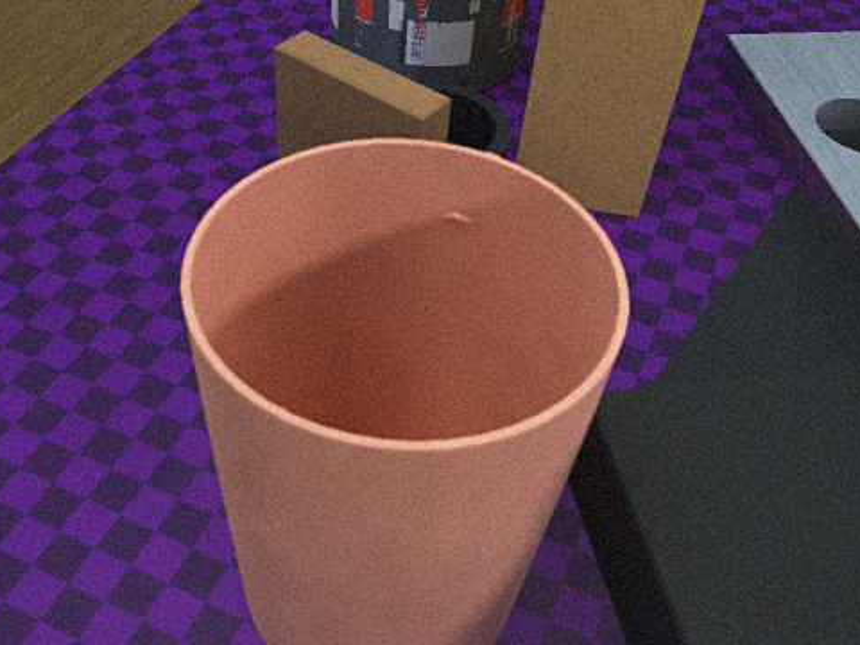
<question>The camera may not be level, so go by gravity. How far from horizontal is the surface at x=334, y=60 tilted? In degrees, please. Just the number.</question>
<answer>1</answer>
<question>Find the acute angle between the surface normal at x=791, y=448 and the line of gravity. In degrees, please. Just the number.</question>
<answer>0</answer>
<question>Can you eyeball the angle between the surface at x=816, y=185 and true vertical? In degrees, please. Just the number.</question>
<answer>1</answer>
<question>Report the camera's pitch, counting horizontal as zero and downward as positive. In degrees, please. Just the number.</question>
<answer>46</answer>
